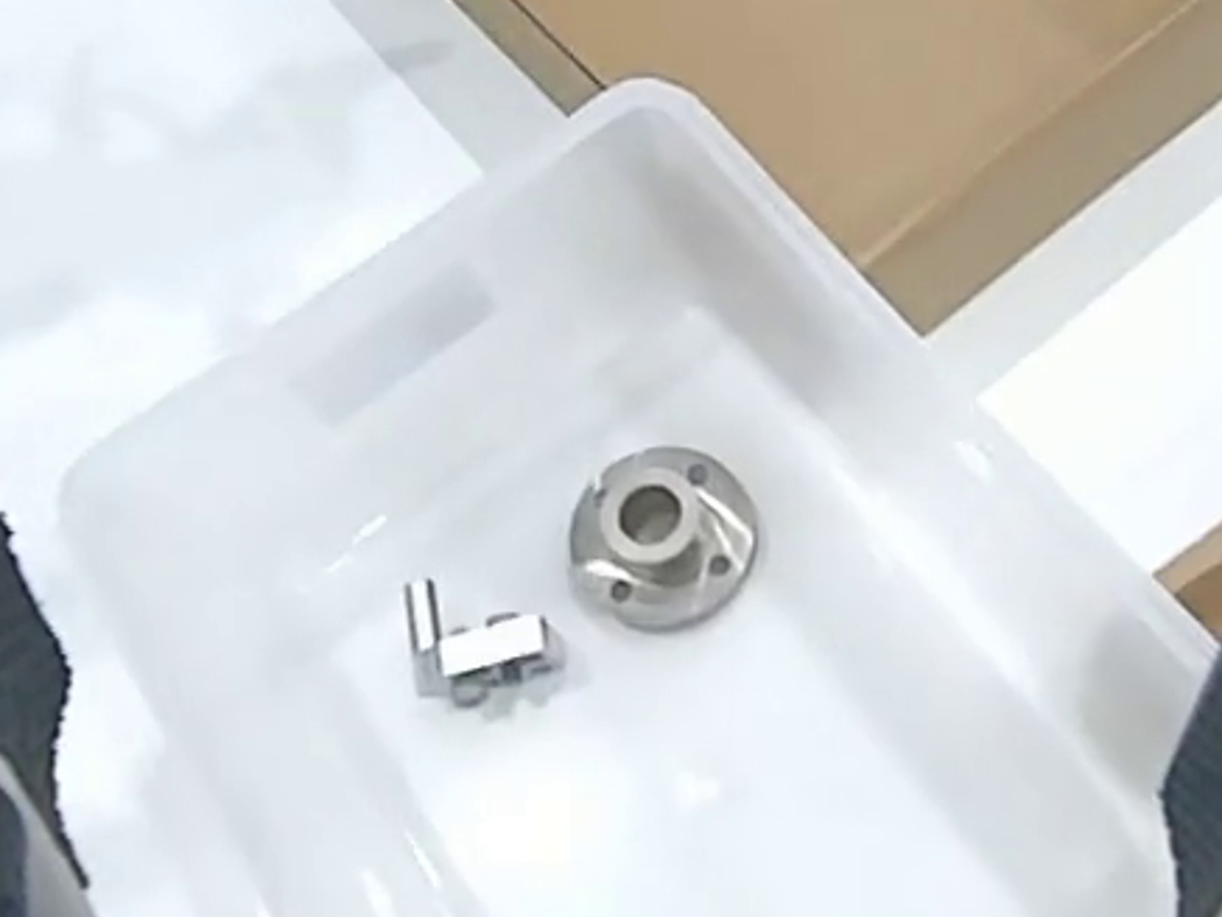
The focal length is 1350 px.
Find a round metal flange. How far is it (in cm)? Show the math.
Location: (669, 538)
Edge pixels: (569, 539), (759, 539)
Size in the image = 759 - 569 = 190 px
Actual size ≈ 5.6 cm
Depth = focal length · actual size / size in the image = 1350 · 5.6 / 190 = 39.8 cm
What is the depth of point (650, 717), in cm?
37.8
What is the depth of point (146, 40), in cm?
52.2
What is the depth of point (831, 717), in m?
0.37
